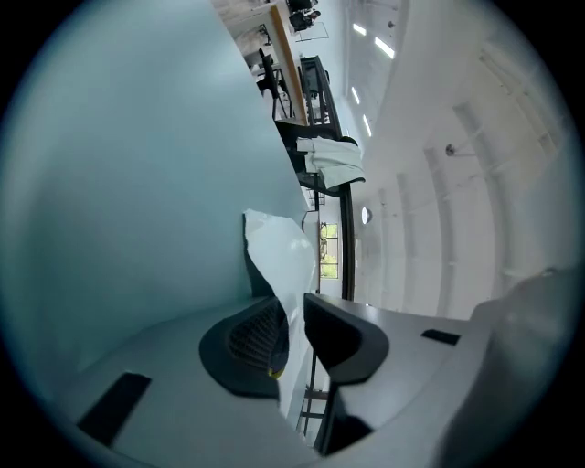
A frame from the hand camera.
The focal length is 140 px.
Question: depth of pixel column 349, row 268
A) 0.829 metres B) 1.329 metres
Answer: A) 0.829 metres

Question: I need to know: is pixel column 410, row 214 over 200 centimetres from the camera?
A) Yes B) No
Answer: A) Yes

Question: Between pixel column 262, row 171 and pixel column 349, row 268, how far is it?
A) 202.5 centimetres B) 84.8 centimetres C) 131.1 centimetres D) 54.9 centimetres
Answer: B) 84.8 centimetres

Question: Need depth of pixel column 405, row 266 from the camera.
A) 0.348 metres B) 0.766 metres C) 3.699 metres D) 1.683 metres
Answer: C) 3.699 metres

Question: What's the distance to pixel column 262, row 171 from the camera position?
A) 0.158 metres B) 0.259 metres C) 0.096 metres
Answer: A) 0.158 metres

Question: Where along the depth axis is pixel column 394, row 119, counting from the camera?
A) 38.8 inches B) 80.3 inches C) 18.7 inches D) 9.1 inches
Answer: B) 80.3 inches

